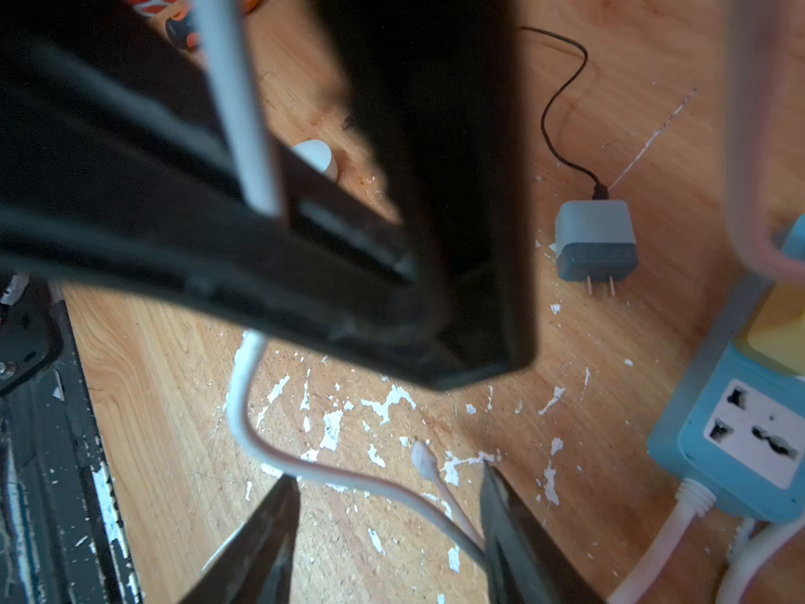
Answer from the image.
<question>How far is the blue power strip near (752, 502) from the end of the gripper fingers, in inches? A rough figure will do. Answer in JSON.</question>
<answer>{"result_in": 7}</answer>
